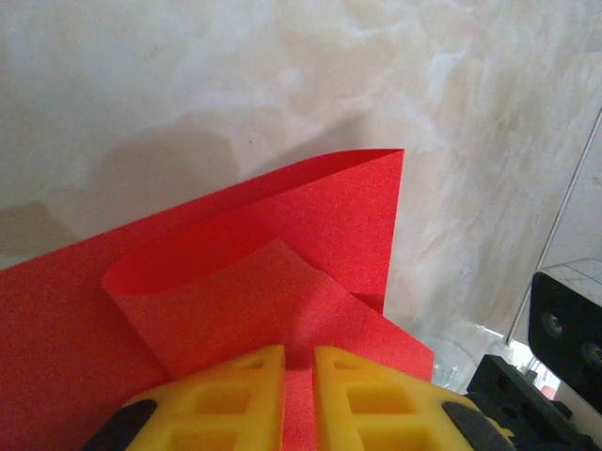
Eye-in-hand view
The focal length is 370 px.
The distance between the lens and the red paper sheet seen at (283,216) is 7.7 centimeters.
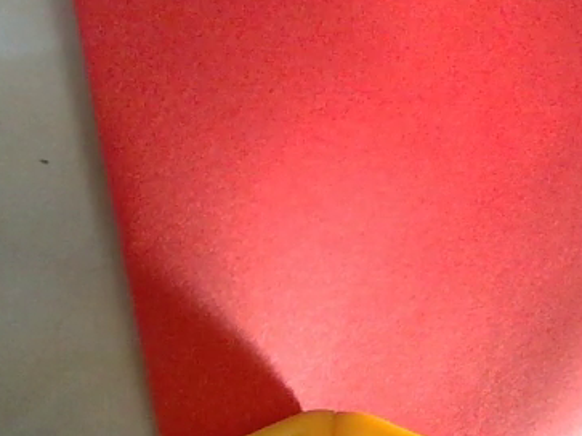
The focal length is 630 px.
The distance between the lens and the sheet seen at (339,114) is 8.5 centimeters.
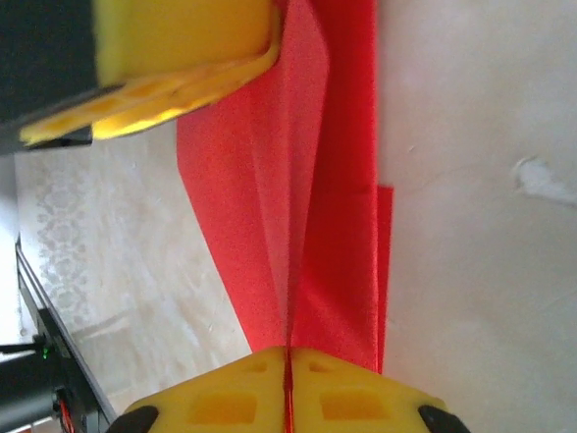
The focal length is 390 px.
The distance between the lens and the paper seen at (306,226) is 10.3 centimeters.
